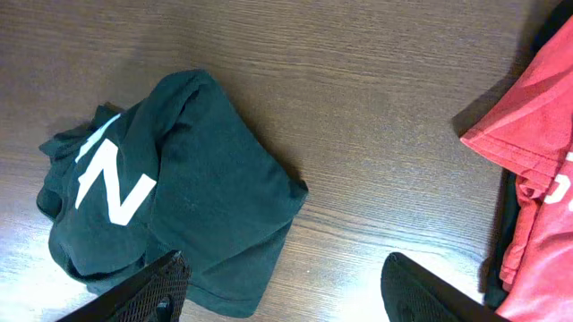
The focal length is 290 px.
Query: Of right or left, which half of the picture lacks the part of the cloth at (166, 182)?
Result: right
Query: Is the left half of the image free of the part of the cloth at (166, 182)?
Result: no
